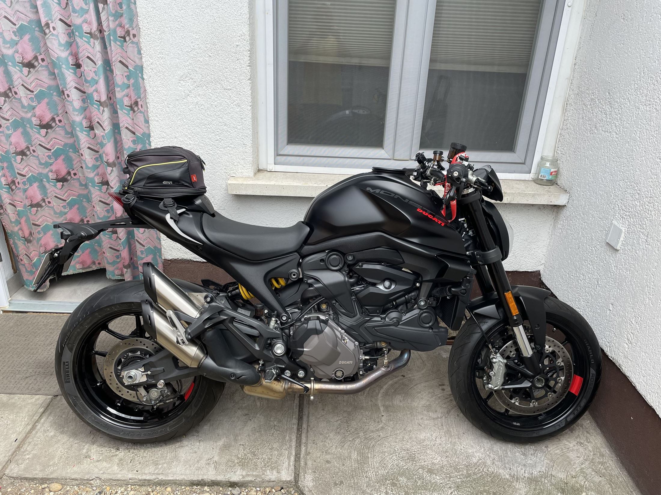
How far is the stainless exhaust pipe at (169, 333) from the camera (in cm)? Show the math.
Opposite edges: (141, 302), (203, 359)
Actual size ≈ 29.0 cm
Size in pixels = √((203 - 141)² + (359 - 302)²) = 84 px
Focal length ≈ 500 px
Distance = focal length · actual size / size in pixels = 500 · 29.0 / 84 = 172.6 cm
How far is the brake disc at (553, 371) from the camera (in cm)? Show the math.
Opposite edges: (494, 391), (568, 391)
Actual size ≈ 28.6 cm
Size in pixels = 568 - 494 = 74 px
Distance = focal length · actual size / size in pixels = 500 · 28.6 / 74 = 193.2 cm
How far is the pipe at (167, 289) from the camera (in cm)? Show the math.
Opposite edges: (142, 267), (197, 314)
Actual size ≈ 24.5 cm
Size in pixels = √((197 - 142)² + (314 - 267)²) = 72 px
Distance = focal length · actual size / size in pixels = 500 · 24.5 / 72 = 170.1 cm
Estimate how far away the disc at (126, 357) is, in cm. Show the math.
Opposite edges: (137, 337), (137, 403)
Actual size ≈ 23.6 cm
Size in pixels = 403 - 337 = 66 px
Distance = focal length · actual size / size in pixels = 500 · 23.6 / 66 = 178.8 cm
